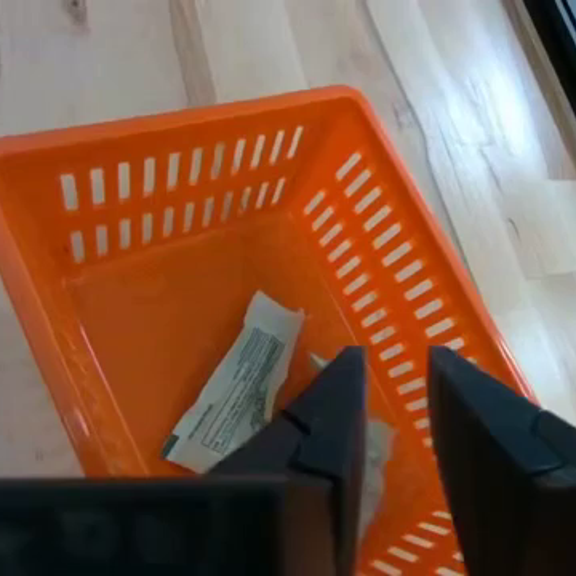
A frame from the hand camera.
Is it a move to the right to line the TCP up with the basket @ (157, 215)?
No.

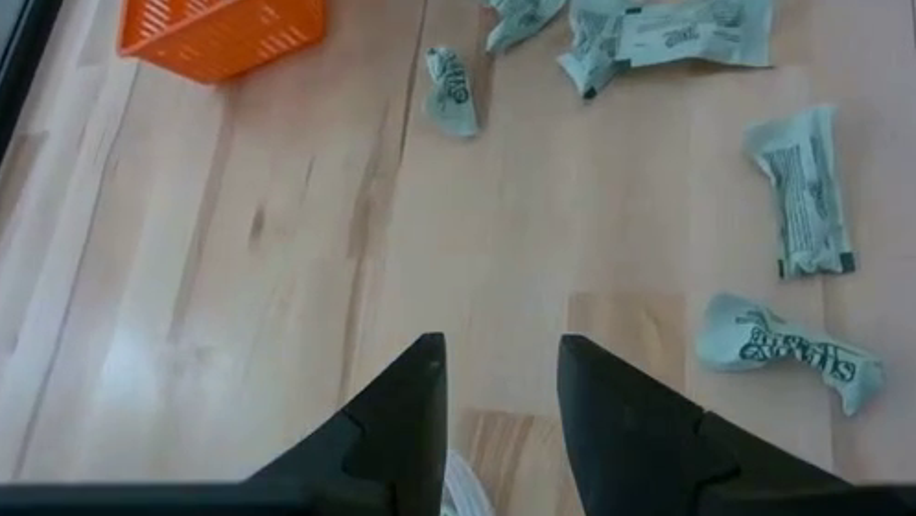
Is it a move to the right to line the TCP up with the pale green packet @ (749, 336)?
Yes.

